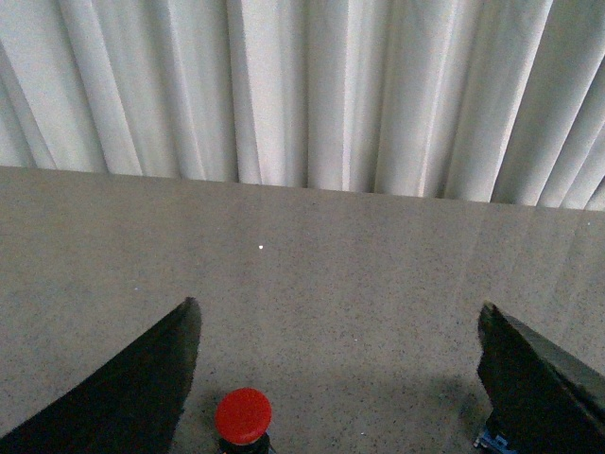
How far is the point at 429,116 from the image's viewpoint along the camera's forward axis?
2.016 feet

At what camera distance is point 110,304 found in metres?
0.45

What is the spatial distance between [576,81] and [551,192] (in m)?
0.19

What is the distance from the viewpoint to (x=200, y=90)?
2.098ft

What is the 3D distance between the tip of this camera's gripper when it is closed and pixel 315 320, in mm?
335

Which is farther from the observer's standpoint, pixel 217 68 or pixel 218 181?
pixel 218 181

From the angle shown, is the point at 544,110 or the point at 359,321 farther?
the point at 544,110

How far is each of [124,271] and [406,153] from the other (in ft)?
1.58

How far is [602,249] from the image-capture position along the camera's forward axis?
564 mm

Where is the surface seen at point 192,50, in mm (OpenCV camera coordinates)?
(-176, -292, 602)

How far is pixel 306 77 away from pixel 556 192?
476 mm

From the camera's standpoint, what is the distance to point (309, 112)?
25.18 inches

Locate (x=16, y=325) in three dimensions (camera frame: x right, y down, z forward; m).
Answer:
(-0.317, 0.104, 0.415)

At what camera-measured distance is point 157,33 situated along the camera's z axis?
0.59 m

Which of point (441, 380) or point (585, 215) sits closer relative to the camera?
point (441, 380)

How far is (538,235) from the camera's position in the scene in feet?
1.96

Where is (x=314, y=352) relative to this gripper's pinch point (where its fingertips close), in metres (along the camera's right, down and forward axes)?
(0.004, 0.102, 0.287)

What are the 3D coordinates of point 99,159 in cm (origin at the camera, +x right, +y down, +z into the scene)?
(-40.6, -14.7, 75.2)

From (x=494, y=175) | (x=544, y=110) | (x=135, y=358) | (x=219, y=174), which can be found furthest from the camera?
(x=219, y=174)

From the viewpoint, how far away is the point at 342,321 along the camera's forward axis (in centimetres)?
42.7

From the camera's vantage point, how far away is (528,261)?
1.750 ft

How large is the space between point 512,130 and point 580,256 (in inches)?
8.80

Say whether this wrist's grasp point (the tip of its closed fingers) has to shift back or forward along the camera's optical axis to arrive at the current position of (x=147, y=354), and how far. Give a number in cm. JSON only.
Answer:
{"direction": "back", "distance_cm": 2.6}

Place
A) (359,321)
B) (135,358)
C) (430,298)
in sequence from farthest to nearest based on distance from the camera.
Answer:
(430,298), (359,321), (135,358)

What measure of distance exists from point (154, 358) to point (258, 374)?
310 millimetres

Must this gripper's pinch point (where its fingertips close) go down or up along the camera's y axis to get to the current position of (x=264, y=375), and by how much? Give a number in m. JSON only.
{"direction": "down", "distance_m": 0.116}

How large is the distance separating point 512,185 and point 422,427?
0.51 metres
